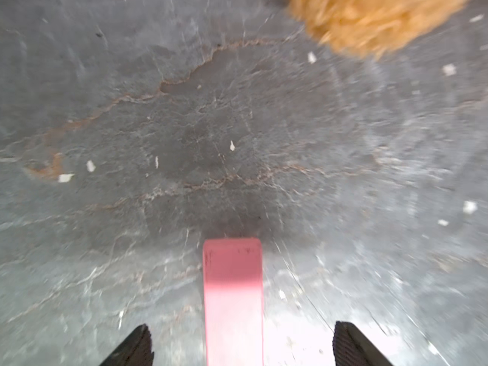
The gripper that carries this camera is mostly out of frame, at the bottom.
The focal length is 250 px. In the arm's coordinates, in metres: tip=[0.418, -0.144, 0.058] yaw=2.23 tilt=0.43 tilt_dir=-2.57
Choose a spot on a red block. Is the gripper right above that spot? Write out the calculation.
Red block: at (233, 256)
Spot straight below the gripper: (242, 310)
Error right in the image ~ -0.005 m
Error up in the image ~ 0.025 m
Image right, in the arm's axes = (cos(yaw), sin(yaw)) = (cos(2.23), sin(2.23)) = (-0.612, 0.790)
Image up, in the arm's axes = (-sin(yaw), cos(yaw)) = (-0.790, -0.612)
Move = error right * image right + error up * image up = -0.005 * (-0.612, 0.790) + 0.025 * (-0.790, -0.612) = (-0.017, -0.019) m
Goal = tip + move = (0.418, -0.144) + (-0.017, -0.019) = (0.401, -0.163) m
Distance to move = sqrt((-0.017)**2 + (-0.019)**2) = 0.025 m
Lined up (within 0.02 m)? 0.025 >= 0.02, so no
